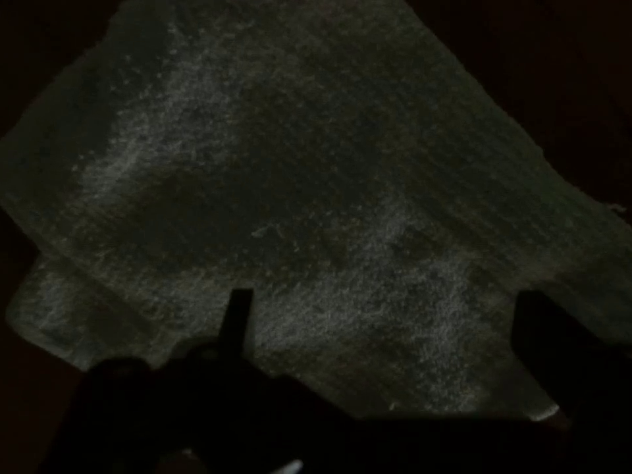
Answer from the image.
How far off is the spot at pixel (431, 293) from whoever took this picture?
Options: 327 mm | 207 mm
207 mm

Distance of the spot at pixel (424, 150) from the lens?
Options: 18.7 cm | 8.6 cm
18.7 cm

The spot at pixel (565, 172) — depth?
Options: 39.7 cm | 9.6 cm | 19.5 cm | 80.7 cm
19.5 cm

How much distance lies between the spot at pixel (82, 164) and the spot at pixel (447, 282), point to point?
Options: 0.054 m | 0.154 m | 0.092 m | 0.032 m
0.154 m

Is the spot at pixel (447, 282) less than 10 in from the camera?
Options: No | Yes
Yes

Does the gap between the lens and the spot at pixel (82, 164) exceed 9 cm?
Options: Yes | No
Yes

